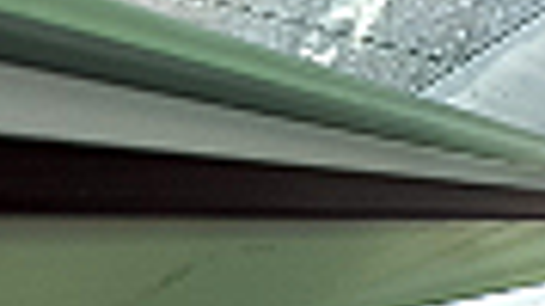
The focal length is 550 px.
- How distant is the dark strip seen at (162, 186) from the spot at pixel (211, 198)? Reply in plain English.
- I get 0.5 inches.
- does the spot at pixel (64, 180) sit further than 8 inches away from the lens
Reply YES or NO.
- NO
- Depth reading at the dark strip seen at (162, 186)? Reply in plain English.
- About 5.2 inches.
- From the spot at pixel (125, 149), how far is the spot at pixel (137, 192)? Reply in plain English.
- About 0.4 inches.
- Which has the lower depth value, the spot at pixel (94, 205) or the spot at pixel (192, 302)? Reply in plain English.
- The spot at pixel (94, 205).
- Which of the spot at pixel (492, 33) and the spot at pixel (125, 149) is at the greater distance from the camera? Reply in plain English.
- Probably the spot at pixel (492, 33).
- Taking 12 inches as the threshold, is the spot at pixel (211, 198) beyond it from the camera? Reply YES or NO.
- NO
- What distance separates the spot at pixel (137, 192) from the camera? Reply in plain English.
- Maybe 5.0 inches.
